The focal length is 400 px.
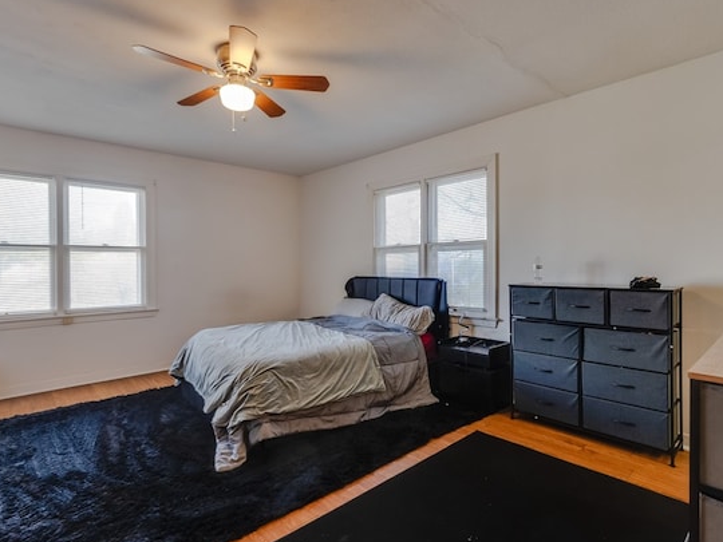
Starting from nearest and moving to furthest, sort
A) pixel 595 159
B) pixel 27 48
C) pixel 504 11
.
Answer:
pixel 504 11
pixel 27 48
pixel 595 159

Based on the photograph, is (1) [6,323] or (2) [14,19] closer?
(2) [14,19]

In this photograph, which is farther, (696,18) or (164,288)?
(164,288)

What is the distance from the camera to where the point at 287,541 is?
120 cm

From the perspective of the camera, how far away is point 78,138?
4.33 m

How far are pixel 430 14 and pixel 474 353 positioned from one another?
2518 millimetres

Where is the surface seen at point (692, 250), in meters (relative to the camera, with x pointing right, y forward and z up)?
(2.28, 2.67, 0.14)

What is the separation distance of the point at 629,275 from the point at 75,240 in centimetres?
530

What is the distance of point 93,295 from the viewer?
4.51 meters

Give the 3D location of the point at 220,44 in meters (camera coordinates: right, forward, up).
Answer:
(-0.86, 2.48, 1.39)

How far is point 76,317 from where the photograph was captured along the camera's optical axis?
437 cm

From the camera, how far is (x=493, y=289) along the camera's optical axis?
3.76 meters

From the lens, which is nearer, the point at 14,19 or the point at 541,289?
the point at 14,19

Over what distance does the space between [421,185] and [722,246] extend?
2.66 meters

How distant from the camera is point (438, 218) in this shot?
4.35 metres

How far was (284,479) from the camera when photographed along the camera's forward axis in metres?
2.36

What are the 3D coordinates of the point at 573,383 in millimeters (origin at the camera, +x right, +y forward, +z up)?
(1547, 2865, -818)

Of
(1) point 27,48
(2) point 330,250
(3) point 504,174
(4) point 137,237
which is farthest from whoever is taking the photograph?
(2) point 330,250

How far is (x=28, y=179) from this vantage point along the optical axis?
4.14 meters

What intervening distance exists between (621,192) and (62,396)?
17.6 ft

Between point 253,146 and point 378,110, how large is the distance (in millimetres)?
1779

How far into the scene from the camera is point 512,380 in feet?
10.7

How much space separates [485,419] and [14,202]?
4919 millimetres
